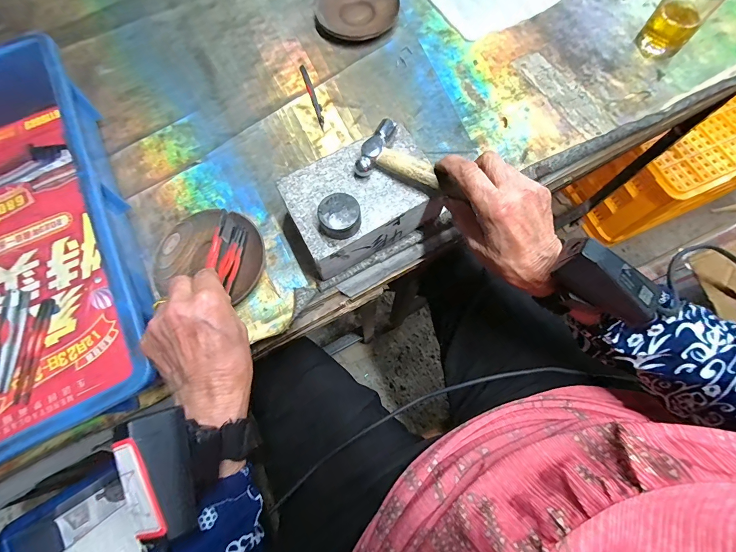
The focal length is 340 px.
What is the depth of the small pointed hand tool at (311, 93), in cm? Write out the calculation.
Edge pixels: (300, 65), (323, 129)
True size parallel to the image plane: about 8.8 cm
Size in pixels = sqrt((323 - 300)^2 + (129 - 65)^2) = 68 px
Distance from the camera = focal length * true size / size in pixels = 340 * 8.8 / 68 = 44.0 cm
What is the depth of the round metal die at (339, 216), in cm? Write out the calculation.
Edge pixels: (339, 192), (339, 240)
True size parallel to the image plane: about 4.3 cm
Size in pixels = 240 - 192 = 48 px
Distance from the camera = focal length * true size / size in pixels = 340 * 4.3 / 48 = 30.5 cm
